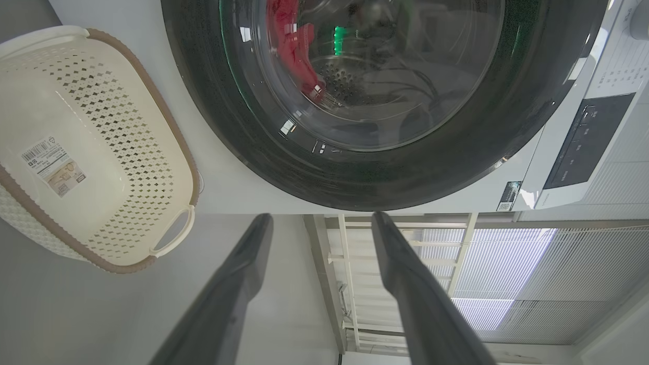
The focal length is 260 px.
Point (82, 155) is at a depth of forty-one centimetres.
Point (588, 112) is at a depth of thirty-five centimetres.
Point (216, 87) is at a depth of thirty-four centimetres.
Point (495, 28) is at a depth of twenty-eight centimetres.
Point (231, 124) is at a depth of thirty-seven centimetres.
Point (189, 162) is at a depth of forty-five centimetres.
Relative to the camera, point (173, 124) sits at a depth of forty-one centimetres.
